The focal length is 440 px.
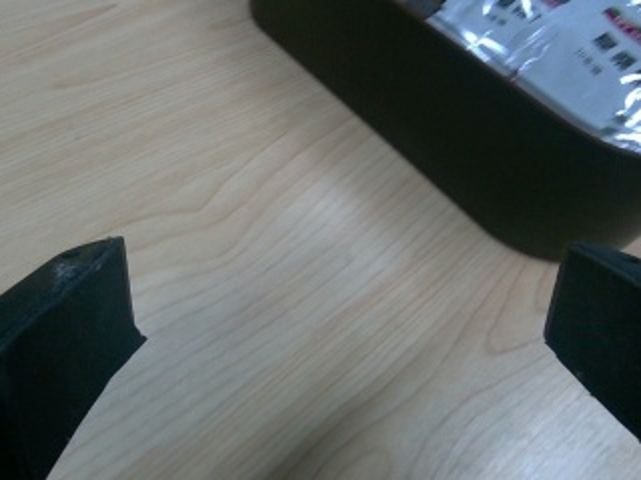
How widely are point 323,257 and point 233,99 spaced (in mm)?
101

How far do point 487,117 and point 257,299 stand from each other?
4.23 inches

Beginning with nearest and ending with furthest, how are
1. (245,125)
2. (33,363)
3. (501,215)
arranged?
(33,363), (501,215), (245,125)

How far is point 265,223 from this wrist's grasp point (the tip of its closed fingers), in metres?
0.08

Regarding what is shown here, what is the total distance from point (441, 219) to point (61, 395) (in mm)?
160

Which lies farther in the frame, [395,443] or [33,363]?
[395,443]

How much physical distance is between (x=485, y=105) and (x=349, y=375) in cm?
10.7

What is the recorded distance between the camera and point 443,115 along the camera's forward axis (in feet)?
0.57

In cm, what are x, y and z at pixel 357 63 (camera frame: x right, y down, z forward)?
(1.7, -8.1, 20.0)

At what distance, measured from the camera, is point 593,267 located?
0.255 feet

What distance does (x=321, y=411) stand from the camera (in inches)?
5.79

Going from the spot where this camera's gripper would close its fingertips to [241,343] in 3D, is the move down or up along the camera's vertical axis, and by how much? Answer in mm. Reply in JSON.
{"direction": "down", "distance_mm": 30}

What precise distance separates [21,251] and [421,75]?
0.17m

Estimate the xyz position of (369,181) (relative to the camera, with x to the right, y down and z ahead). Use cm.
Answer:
(2.2, -2.7, 19.9)

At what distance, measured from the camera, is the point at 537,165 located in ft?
0.50

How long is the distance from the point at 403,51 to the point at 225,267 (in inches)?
4.37

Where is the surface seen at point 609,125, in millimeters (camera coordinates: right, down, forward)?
(102, -41, 158)

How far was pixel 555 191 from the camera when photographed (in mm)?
154

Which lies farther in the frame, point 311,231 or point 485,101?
point 311,231

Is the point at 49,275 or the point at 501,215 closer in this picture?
the point at 49,275

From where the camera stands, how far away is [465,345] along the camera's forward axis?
0.534 feet

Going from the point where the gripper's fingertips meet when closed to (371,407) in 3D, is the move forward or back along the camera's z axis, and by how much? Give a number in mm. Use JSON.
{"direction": "forward", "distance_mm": 35}

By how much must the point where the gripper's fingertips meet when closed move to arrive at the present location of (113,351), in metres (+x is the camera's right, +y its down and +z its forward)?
(-0.042, 0.013, -0.036)

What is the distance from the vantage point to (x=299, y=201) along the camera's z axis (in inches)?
7.48

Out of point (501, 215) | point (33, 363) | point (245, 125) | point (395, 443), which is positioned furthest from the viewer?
point (245, 125)

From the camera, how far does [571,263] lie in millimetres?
82

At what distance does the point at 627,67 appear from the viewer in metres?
0.16
